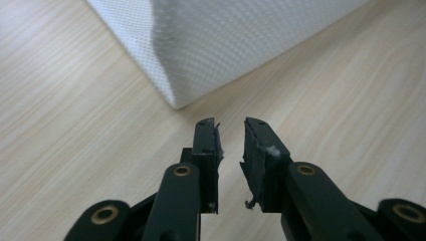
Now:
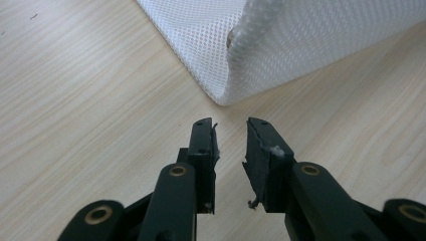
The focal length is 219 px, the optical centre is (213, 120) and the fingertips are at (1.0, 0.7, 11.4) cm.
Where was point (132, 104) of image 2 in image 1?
[92, 116]
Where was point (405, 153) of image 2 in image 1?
[360, 142]
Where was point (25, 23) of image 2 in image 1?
out of view
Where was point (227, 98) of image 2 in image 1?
[177, 100]
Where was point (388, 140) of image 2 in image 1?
[344, 131]
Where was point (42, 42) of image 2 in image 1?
[7, 49]
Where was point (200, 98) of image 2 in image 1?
[160, 105]
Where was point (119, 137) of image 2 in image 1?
[79, 150]
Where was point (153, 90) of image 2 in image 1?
[112, 100]
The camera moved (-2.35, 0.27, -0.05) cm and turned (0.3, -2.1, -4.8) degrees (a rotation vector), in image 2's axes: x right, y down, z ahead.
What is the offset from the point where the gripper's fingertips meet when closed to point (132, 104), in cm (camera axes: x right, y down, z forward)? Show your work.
Match in image 1: (92, 116)
Lens distortion: small
Without the rotation = (92, 116) rotated by (-0.3, 2.1, 4.8) degrees = (103, 108)
Parallax in x = 103 - 132 = -29 px
Pixels from centre = 103 - 213 = -110 px
Depth = (focal length · move right - pixels from centre · move ahead) / parallax = (219 · (-2.35) - (-110) · (-0.05)) / (-29) = (-514.65 - 5.5) / (-29) = -520.15 / (-29) = 17.9 cm
Right of the camera = (x - centre x) · depth / focal length = (132 - 213) · 17.9 / 219 = -6.6 cm
Down from the camera = (y - centre y) · depth / focal length = (104 - 120) · 17.9 / 219 = -1.3 cm
From the fingertips = (right, down, depth) - fingertips = (-6.6, -1.3, 17.9) - (1.0, 0.7, 11.4) = (-7.6, -2.0, 6.5) cm
Is that point where the fingertips would close? no
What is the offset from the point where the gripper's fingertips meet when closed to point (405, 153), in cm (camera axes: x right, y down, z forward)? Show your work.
Match in image 1: (360, 142)
Lens distortion: small
Without the rotation = (360, 142) rotated by (-0.3, 2.1, 4.8) degrees = (370, 157)
Parallax in x = 370 - 405 = -35 px
Pixels from centre = 370 - 213 = 157 px
Depth = (focal length · move right - pixels from centre · move ahead) / parallax = (219 · (-2.35) - 157 · (-0.05)) / (-35) = (-514.65 - (-7.85)) / (-35) = -506.8 / (-35) = 14.5 cm
Right of the camera ≈ 12.9 cm
Down from the camera ≈ 2.2 cm
From the fingertips = (right, down, depth) - fingertips = (12.9, 2.2, 14.5) - (1.0, 0.7, 11.4) = (11.9, 1.5, 3.1) cm
Is that point where the fingertips would close? no
